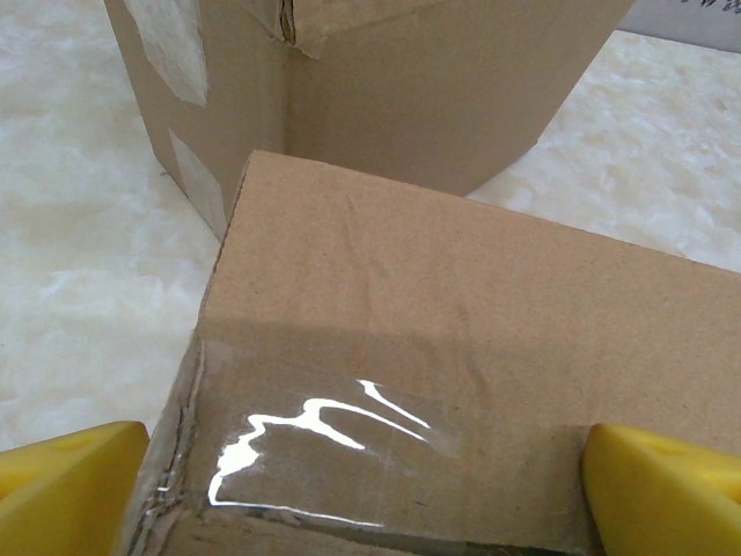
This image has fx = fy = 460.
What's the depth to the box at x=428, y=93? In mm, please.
156 millimetres
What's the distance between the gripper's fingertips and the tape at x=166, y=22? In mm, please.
142 millimetres
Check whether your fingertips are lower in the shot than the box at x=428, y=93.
Yes
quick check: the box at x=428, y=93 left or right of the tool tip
Right
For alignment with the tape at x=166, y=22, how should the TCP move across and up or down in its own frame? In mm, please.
64 millimetres left, 83 millimetres up
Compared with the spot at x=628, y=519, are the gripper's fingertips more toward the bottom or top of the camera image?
Top
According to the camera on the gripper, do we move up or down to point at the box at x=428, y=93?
Up
